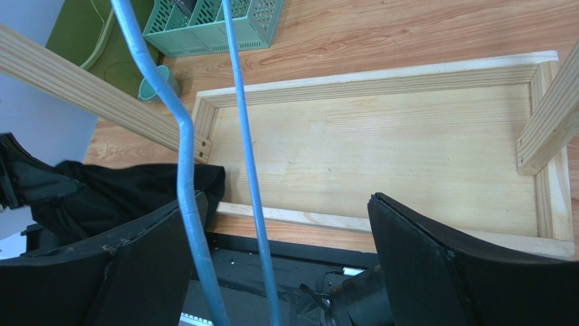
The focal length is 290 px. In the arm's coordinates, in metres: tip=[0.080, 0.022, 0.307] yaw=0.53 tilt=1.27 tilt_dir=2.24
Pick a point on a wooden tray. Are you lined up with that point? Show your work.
Wooden tray: pixel (405, 132)
Where the gripper would land if lowered vertically: (376, 242)
Offset right in the image ≈ 0.060 m
Offset up in the image ≈ 0.155 m
Image right, in the arm's axes = (cos(yaw), sin(yaw)) = (cos(0.53), sin(0.53)) = (0.863, 0.506)
Image up, in the arm's axes = (-sin(yaw), cos(yaw)) = (-0.506, 0.863)
Move = offset right × image right + offset up × image up = 0.060 × (0.863, 0.506) + 0.155 × (-0.506, 0.863) = (-0.027, 0.164) m
New position = tip + move = (0.080, 0.022) + (-0.027, 0.164) = (0.053, 0.186) m
Length of the move = √((-0.027)² + 0.164²) = 0.166 m
Lined up (within 0.02 m)? 0.166 ≥ 0.02, so no
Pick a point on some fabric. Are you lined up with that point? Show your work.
Fabric: pixel (125, 193)
Where the gripper would land if lowered vertically: (376, 242)
Offset right in the image ≈ -0.364 m
Offset up in the image ≈ 0.082 m
Image right, in the arm's axes = (cos(yaw), sin(yaw)) = (cos(0.53), sin(0.53)) = (0.863, 0.506)
Image up, in the arm's axes = (-sin(yaw), cos(yaw)) = (-0.506, 0.863)
Move = offset right × image right + offset up × image up = -0.364 × (0.863, 0.506) + 0.082 × (-0.506, 0.863) = (-0.356, -0.113) m
New position = tip + move = (0.080, 0.022) + (-0.356, -0.113) = (-0.276, -0.091) m
Length of the move = √((-0.356)² + (-0.113)²) = 0.374 m
Lined up (within 0.02 m)? 0.374 ≥ 0.02, so no
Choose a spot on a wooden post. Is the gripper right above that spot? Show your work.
Wooden post: pixel (30, 62)
Where the gripper would land if lowered vertically: (376, 242)
Offset right in the image ≈ -0.314 m
Offset up in the image ≈ 0.188 m
Image right, in the arm's axes = (cos(yaw), sin(yaw)) = (cos(0.53), sin(0.53)) = (0.863, 0.506)
Image up, in the arm's axes = (-sin(yaw), cos(yaw)) = (-0.506, 0.863)
Move = offset right × image right + offset up × image up = -0.314 × (0.863, 0.506) + 0.188 × (-0.506, 0.863) = (-0.366, 0.003) m
New position = tip + move = (0.080, 0.022) + (-0.366, 0.003) = (-0.286, 0.025) m
Length of the move = √((-0.366)² + 0.003²) = 0.366 m
Lined up (within 0.02 m)? 0.366 ≥ 0.02, so no
